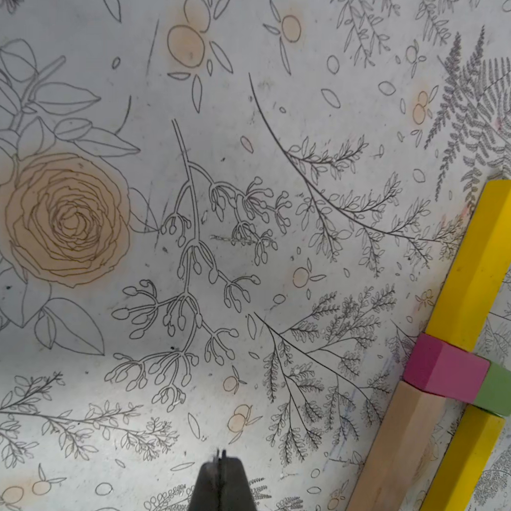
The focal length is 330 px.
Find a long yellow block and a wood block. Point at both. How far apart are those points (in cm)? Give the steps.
Long yellow block: pixel (506, 202), depth: about 18.2 cm
Wood block: pixel (416, 408), depth: about 19.5 cm
Difference across the image: about 11.9 cm
Depth difference = 19.5 - 18.2 = 1.3 cm
Total distance = sqrt(difference across the image^2 + depth difference^2) = sqrt(11.9^2 + 1.3^2) = 12.0 cm
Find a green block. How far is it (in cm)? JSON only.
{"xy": [500, 390], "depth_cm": 23.4}
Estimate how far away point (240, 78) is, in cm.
11.7
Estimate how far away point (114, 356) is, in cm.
12.0
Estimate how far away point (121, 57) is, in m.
0.100
